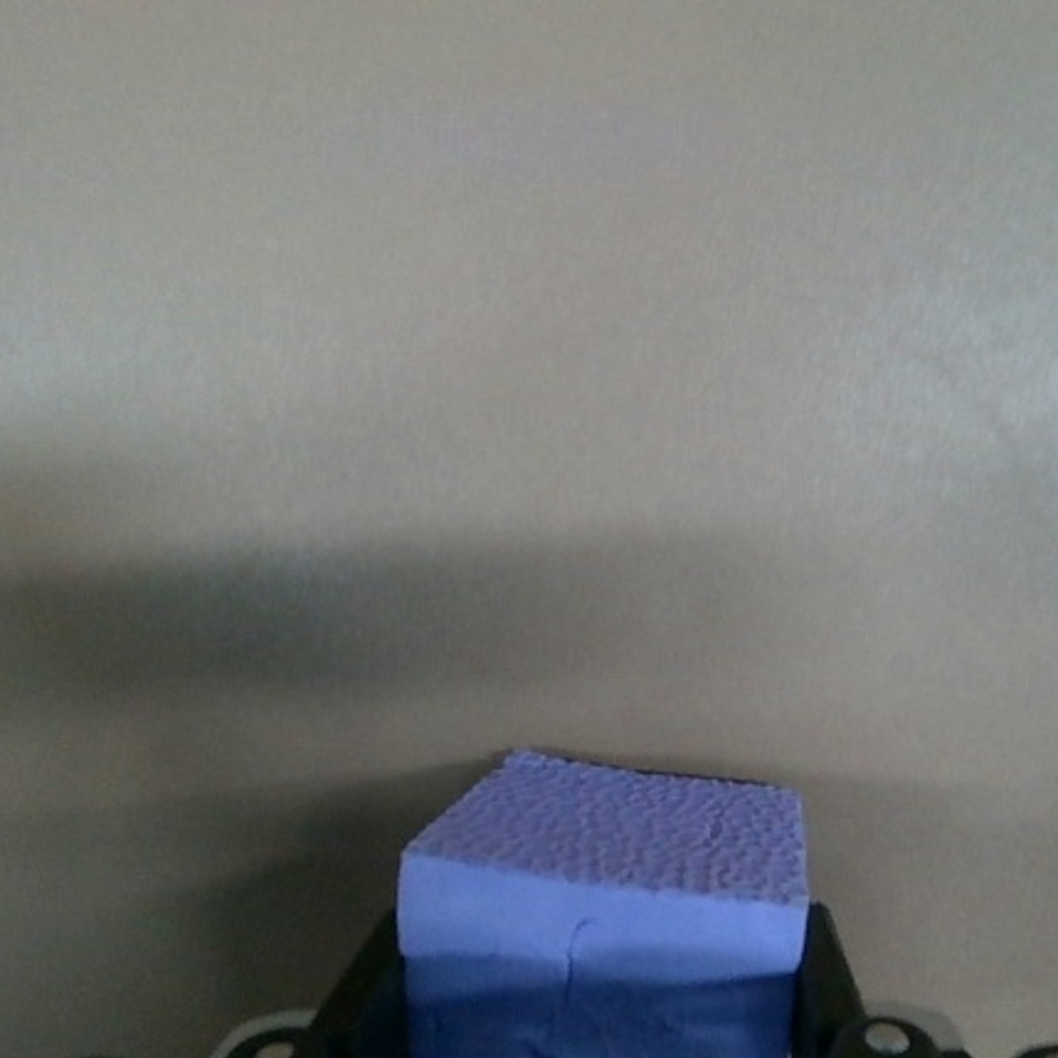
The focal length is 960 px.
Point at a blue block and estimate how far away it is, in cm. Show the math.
Pixel: (605, 918)
Edges: (408, 967), (795, 967)
Size in pixels = 795 - 408 = 387 px
Actual size ≈ 5.6 cm
Distance from the camera = focal length × actual size / size in pixels = 960 × 5.6 / 387 = 13.9 cm
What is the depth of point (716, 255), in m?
0.185
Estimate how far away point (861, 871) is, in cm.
19.6
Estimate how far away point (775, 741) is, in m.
0.194
